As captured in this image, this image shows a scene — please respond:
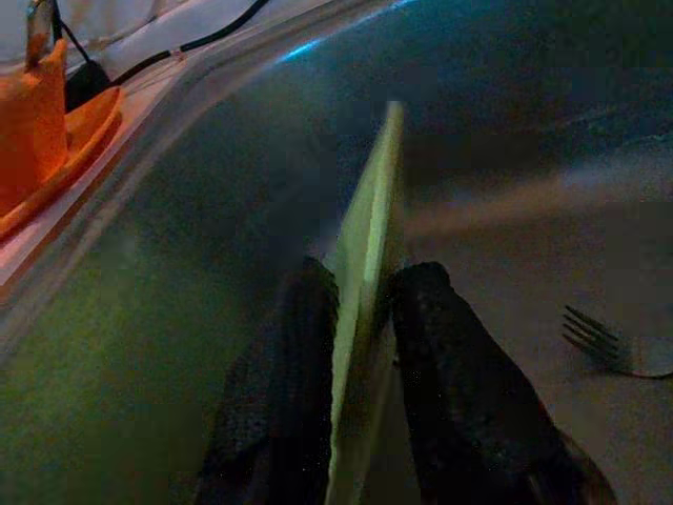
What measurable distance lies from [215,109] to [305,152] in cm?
6.9

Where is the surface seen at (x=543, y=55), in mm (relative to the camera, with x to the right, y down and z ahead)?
(125, -117, 252)

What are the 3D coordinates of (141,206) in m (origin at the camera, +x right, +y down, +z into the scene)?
(-0.115, -0.025, 0.250)

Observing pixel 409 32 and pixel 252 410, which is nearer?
pixel 252 410

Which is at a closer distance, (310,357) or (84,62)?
(310,357)

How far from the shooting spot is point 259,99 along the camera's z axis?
0.291 meters

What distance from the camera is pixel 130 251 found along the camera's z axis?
9.36 inches

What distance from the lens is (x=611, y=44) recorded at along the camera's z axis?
0.791 ft

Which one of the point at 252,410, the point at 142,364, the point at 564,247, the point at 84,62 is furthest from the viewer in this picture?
the point at 84,62

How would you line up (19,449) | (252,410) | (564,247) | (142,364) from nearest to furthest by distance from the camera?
(252,410)
(19,449)
(142,364)
(564,247)

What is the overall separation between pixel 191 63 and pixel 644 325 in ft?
1.214

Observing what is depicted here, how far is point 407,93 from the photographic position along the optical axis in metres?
0.283

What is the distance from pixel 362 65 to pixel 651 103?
182mm

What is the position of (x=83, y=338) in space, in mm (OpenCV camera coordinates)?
(-123, 44, 206)

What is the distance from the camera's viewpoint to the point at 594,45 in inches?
9.57

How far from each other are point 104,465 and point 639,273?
12.58 inches

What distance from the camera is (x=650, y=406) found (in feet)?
0.729

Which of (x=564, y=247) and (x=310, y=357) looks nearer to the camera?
(x=310, y=357)

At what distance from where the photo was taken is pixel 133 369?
0.222 metres

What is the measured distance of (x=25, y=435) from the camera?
0.573 feet

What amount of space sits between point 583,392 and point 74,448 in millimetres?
261

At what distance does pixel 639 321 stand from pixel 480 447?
25.3 cm

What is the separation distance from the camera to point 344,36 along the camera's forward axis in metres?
0.267
